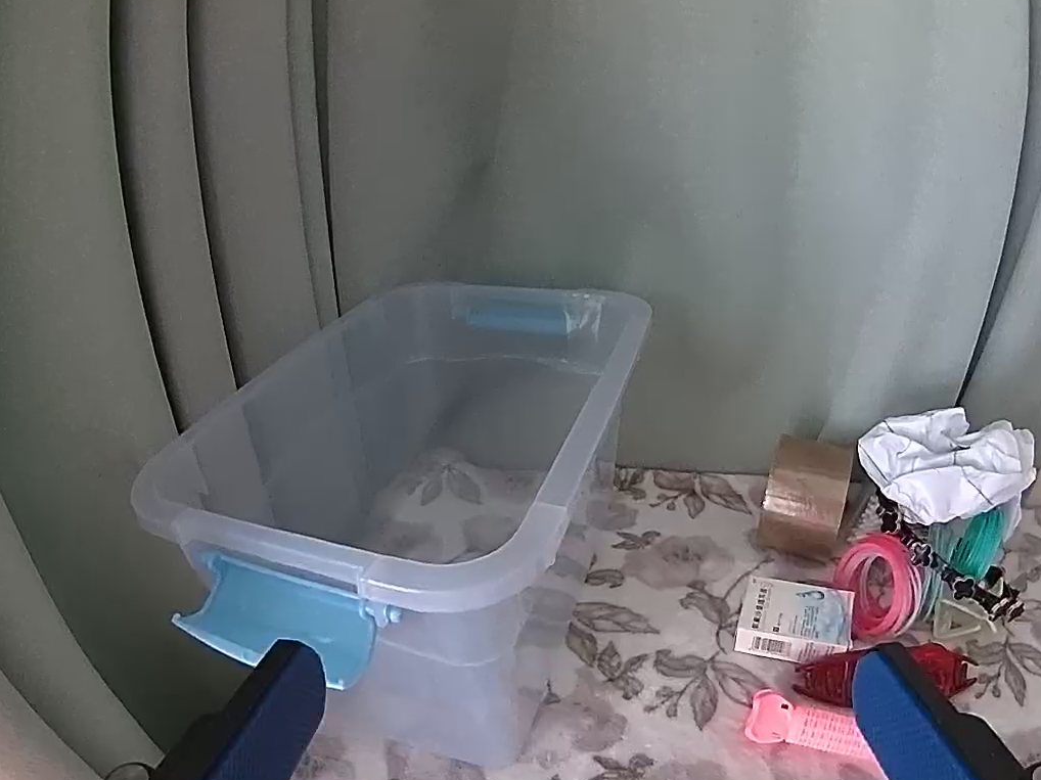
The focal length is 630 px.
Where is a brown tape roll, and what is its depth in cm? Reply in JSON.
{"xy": [806, 490], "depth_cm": 39.0}
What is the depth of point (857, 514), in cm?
44.9
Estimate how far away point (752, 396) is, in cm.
46.9
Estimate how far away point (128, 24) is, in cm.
21.3
